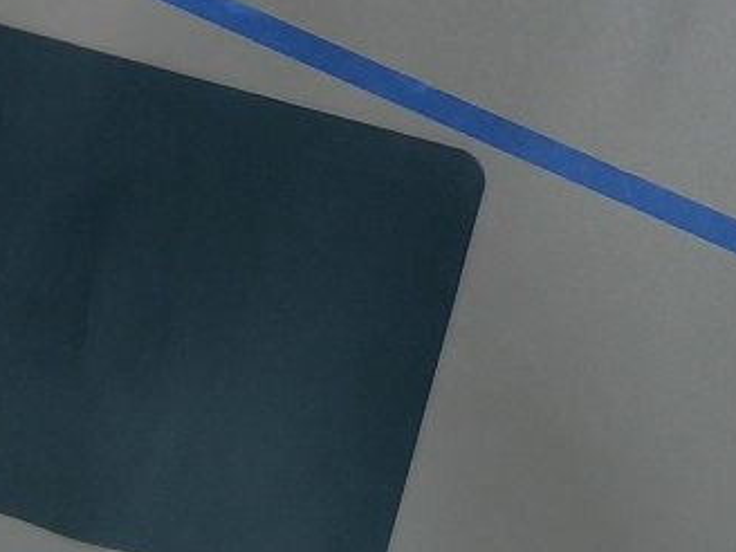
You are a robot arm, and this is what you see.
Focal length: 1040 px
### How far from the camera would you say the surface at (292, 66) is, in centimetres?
34.3 cm

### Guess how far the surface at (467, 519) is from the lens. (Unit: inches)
13.9 in

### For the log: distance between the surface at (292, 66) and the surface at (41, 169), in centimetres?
9.4 cm

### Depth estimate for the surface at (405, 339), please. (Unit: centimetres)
34.8 cm

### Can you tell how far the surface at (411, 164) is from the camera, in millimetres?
340 mm

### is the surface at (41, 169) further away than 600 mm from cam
no

